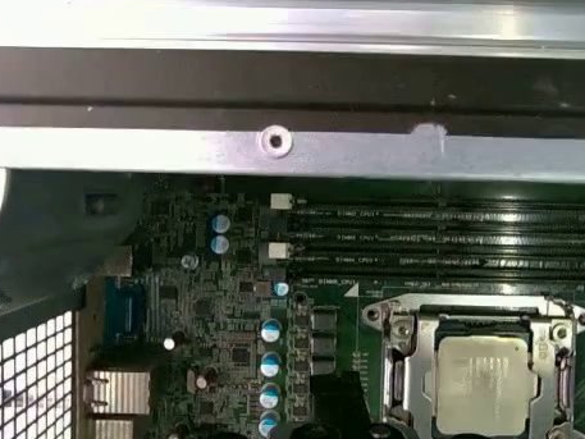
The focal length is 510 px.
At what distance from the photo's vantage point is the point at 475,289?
0.730ft

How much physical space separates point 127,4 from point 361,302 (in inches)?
7.20

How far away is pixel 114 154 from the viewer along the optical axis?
7.7 centimetres

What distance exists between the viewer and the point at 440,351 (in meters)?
0.218

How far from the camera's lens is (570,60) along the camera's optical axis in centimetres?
7.2

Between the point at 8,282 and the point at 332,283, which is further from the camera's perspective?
the point at 332,283

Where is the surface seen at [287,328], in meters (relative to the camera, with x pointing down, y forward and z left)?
(0.048, 0.228, 0.002)

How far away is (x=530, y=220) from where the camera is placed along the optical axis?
0.220 meters

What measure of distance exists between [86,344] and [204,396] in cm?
5.8

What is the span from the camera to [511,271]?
8.71 inches

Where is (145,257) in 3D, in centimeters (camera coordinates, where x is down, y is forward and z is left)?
(1.7, 22.9, 6.5)

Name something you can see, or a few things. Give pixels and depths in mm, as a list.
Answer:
- cpu (483, 379): 217 mm

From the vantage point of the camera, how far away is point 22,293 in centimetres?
12.8

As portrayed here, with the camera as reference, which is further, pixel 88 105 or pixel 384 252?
pixel 384 252

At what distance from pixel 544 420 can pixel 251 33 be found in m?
0.222

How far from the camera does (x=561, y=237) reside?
0.720 feet

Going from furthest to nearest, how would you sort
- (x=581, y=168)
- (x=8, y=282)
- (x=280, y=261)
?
(x=280, y=261) > (x=8, y=282) > (x=581, y=168)

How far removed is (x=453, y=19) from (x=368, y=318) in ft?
0.492
